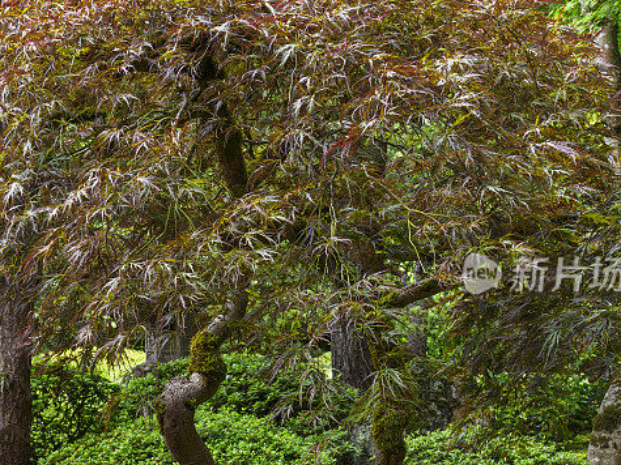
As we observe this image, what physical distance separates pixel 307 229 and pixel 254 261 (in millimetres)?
229

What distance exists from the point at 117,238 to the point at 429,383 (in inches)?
155

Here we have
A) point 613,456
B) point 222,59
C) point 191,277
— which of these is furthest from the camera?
point 613,456

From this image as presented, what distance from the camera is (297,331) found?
249 centimetres

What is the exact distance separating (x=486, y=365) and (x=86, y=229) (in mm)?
1905

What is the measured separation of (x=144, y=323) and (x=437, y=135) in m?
1.01

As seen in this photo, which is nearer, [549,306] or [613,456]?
[549,306]

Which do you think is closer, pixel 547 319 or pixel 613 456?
pixel 547 319

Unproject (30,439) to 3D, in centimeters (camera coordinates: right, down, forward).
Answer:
(-190, 141, 519)

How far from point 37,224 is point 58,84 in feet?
1.55

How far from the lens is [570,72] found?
10.1ft

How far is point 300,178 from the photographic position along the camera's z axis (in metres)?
2.50

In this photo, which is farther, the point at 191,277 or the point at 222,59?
the point at 222,59

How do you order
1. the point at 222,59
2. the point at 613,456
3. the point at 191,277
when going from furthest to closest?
1. the point at 613,456
2. the point at 222,59
3. the point at 191,277

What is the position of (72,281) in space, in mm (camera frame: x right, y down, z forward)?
(-729, 150, 2381)

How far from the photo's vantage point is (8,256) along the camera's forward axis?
8.17ft

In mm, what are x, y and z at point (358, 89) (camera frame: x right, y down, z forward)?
(143, -431, 2458)

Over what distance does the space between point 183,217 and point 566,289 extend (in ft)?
4.43

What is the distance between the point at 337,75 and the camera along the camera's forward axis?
2.34 m

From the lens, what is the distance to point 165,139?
7.82 feet

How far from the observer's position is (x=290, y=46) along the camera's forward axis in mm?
2339

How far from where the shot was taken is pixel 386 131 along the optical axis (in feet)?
7.69

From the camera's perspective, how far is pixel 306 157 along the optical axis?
97.4 inches
